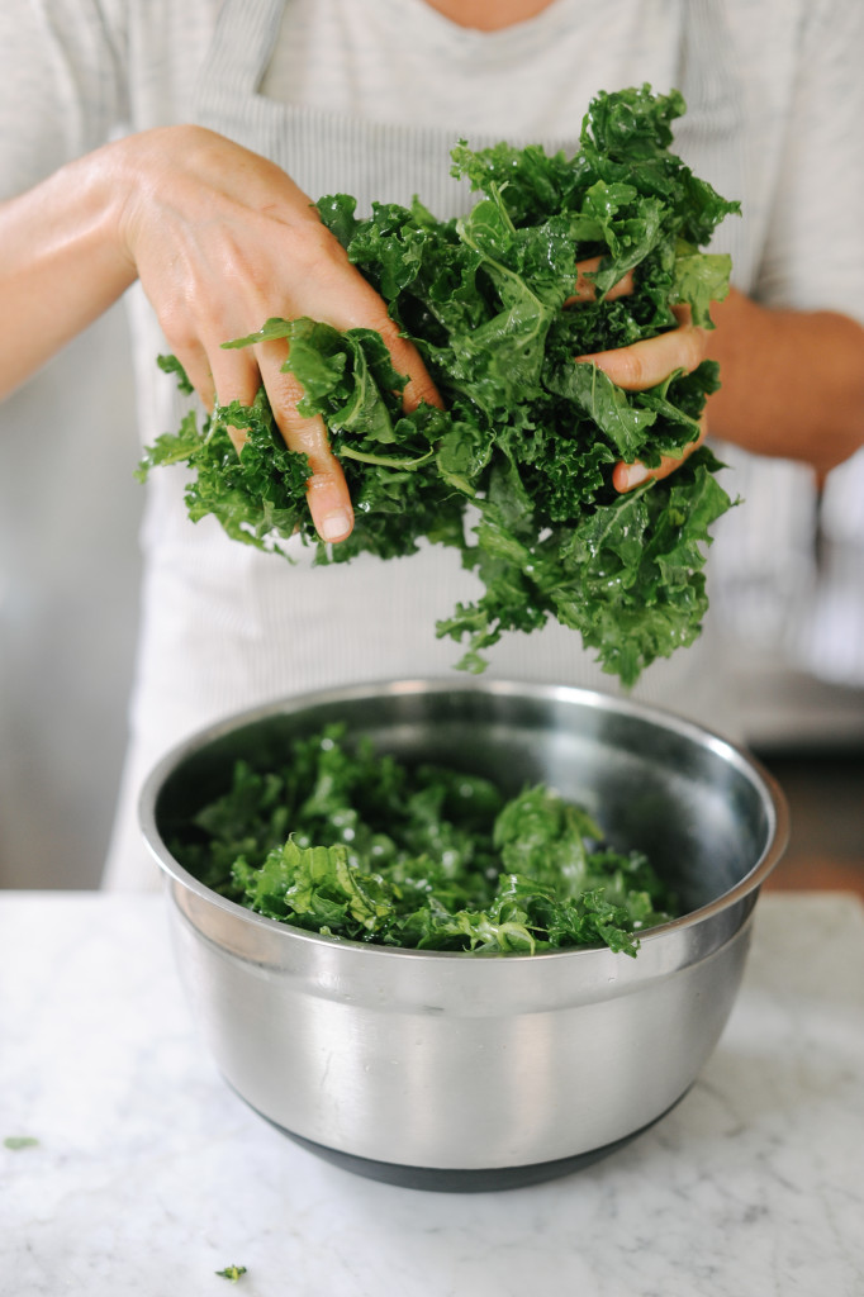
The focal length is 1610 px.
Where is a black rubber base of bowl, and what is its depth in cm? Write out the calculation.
Position in the image: (463, 1177)
Endpoints: (264, 1119), (680, 1098)
Size in pixels = √((680 − 264)² + (1119 − 1098)²) = 417 px
Real size ≈ 16.1 cm
Depth = focal length × real size / size in pixels = 1610 × 16.1 / 417 = 62.2 cm
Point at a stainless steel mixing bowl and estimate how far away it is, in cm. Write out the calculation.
Position in the image: (457, 1012)
Endpoints: (204, 1032), (786, 841)
Size in pixels = √((786 − 204)² + (1032 − 841)²) = 613 px
Real size ≈ 23.4 cm
Depth = focal length × real size / size in pixels = 1610 × 23.4 / 613 = 61.5 cm
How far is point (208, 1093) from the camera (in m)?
0.706
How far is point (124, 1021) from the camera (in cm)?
75.2
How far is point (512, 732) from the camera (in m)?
0.830
